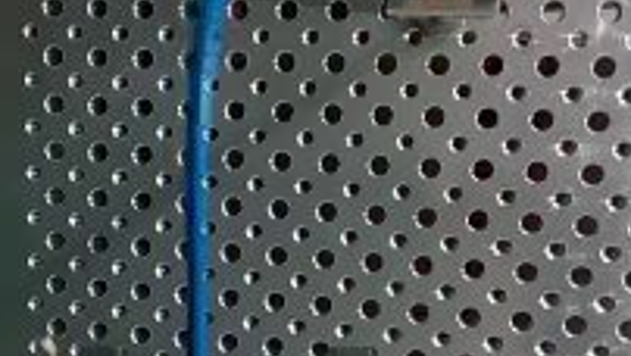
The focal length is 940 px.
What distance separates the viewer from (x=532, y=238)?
38.5 cm

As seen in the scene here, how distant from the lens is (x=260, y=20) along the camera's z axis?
38.8cm

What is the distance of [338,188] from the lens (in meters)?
0.392

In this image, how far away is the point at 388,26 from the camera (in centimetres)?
38.3

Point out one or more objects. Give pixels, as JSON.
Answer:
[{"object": "blue cable", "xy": [198, 188]}]

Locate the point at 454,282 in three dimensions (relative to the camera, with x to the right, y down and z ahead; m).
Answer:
(0.056, 0.043, 0.390)

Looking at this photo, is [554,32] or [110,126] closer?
[554,32]

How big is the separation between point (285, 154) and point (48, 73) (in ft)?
0.355

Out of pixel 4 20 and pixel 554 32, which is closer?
pixel 554 32

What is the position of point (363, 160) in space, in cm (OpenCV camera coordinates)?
(1.9, -0.7, 38.9)

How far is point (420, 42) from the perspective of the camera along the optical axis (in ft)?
1.263

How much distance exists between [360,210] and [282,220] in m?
0.033

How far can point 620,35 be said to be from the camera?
14.71 inches

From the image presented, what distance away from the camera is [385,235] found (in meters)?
0.391

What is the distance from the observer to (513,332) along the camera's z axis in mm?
389

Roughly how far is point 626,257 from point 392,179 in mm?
95

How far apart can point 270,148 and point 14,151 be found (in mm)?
115
